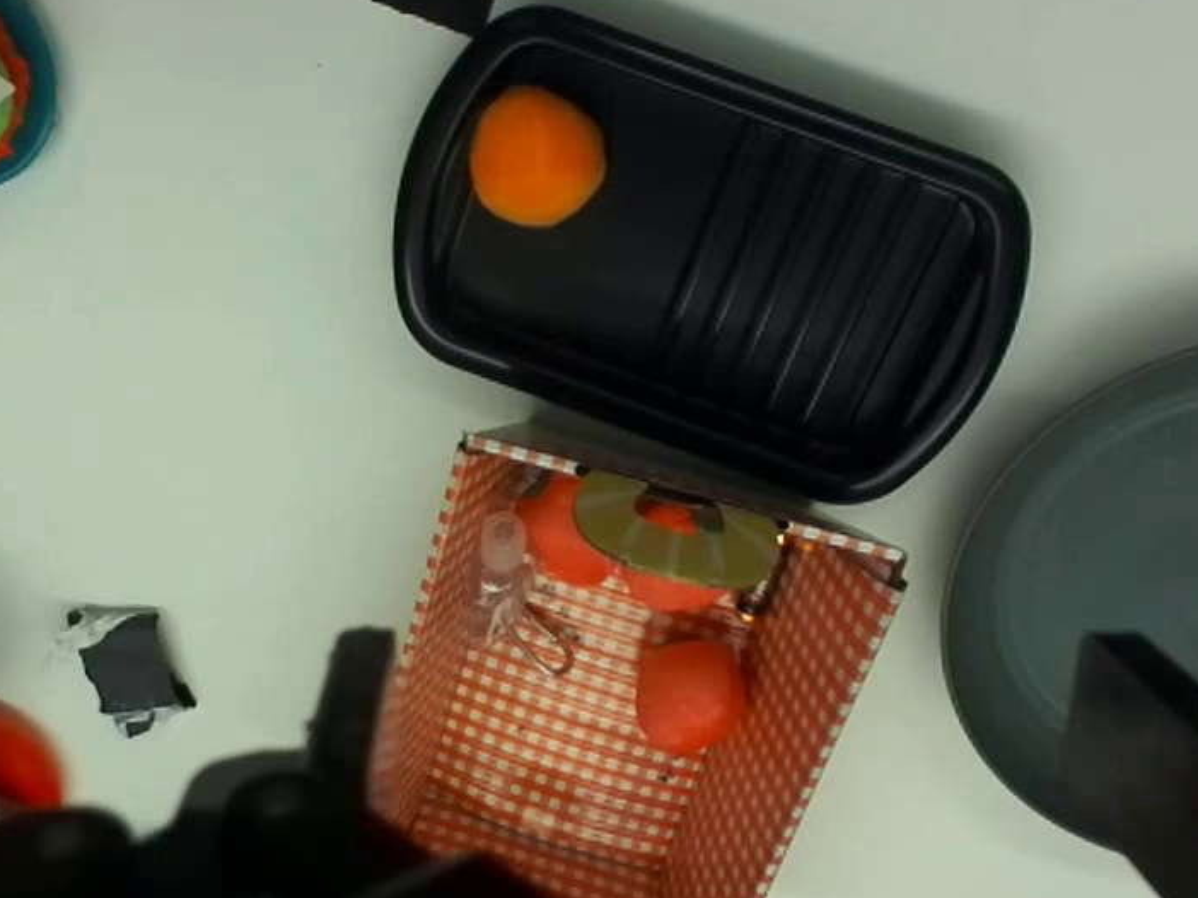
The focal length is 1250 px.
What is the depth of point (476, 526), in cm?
53.8
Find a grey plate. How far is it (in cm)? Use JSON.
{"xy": [1098, 526], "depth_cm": 55.3}
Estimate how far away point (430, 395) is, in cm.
58.8
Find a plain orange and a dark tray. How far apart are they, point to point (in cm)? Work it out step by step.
Plain orange: at (536, 156), depth ≈ 50.0 cm
Dark tray: at (806, 285), depth ≈ 53.5 cm
Difference across the image ≈ 12.5 cm
Depth difference = 53.5 - 50.0 = 3.5 cm
Distance = √(difference across the image² + depth difference²) = √(12.5² + 3.5²) = 13.0 cm
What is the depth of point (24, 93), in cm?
54.2
